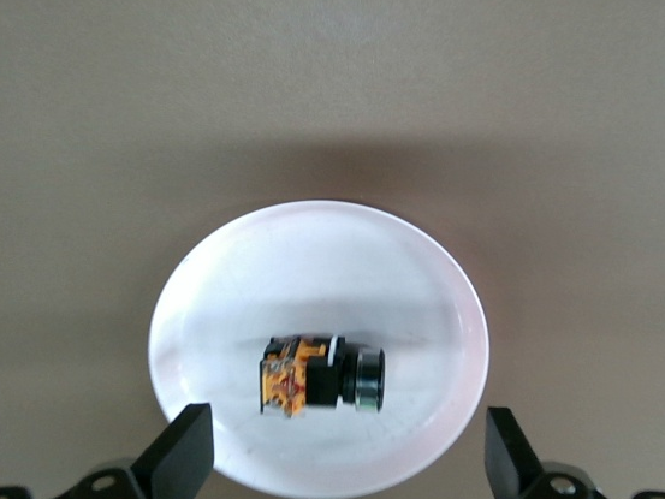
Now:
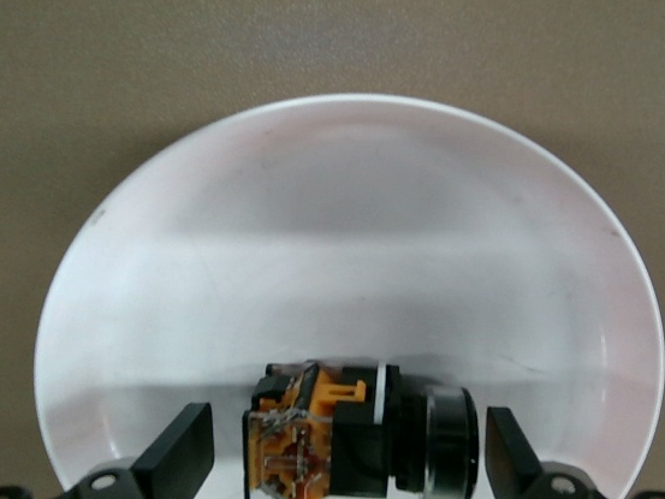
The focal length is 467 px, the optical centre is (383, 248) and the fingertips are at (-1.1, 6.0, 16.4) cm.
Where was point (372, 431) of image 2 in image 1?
[327, 370]
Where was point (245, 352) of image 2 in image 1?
[259, 330]
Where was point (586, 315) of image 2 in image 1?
[450, 310]
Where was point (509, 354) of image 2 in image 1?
[409, 330]
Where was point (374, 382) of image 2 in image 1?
[329, 346]
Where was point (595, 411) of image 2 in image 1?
[460, 361]
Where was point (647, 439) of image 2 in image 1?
[484, 375]
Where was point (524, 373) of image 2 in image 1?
[419, 341]
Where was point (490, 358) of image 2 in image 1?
[398, 333]
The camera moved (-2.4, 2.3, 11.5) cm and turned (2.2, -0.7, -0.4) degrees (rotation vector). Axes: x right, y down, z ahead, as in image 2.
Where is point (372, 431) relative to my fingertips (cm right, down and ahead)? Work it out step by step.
In image 1: (327, 370)
Lens distortion: small
With the camera's turn undone = (327, 370) rotated by (-2.2, 0.7, 0.4) degrees = (331, 389)
Parallax in y = 389 - 431 = -42 px
Pixels from centre = 389 - 248 = 141 px
Depth = (focal length · move down - pixels from centre · move ahead) / parallax = (467 · 2.3 - 141 · 11.5) / (-42) = (1074.1 - 1621.5) / (-42) = -547.4 / (-42) = 13.0 cm
Right of the camera = (x - centre x) · depth / focal length = (372 - 383) · 13.0 / 467 = -0.3 cm
Down from the camera = (y - centre y) · depth / focal length = (431 - 248) · 13.0 / 467 = 5.1 cm
From the fingertips = (right, down, depth) - fingertips = (-0.3, 5.1, 13.0) - (-1.1, 6.0, 16.4) = (0.8, -0.9, -3.4) cm
If I closed now, would that point be between the fingertips? maybe
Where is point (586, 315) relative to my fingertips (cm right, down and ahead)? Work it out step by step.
In image 1: (450, 310)
Lens distortion: small
With the camera's turn undone = (450, 310) rotated by (-2.2, 0.7, 0.4) degrees = (456, 329)
Parallax in x = 456 - 586 = -130 px
Pixels from centre = 456 - 383 = 73 px
Depth = (focal length · move right - pixels from centre · move ahead) / parallax = (467 · (-2.4) - 73 · 11.5) / (-130) = (-1120.8 - 839.5) / (-130) = -1960.3 / (-130) = 15.1 cm
Right of the camera = (x - centre x) · depth / focal length = (586 - 383) · 15.1 / 467 = 6.6 cm
Down from the camera = (y - centre y) · depth / focal length = (315 - 248) · 15.1 / 467 = 2.2 cm
From the fingertips = (right, down, depth) - fingertips = (6.6, 2.2, 15.1) - (-1.1, 6.0, 16.4) = (7.7, -3.8, -1.3) cm
If I closed now, would that point be between the fingertips? no
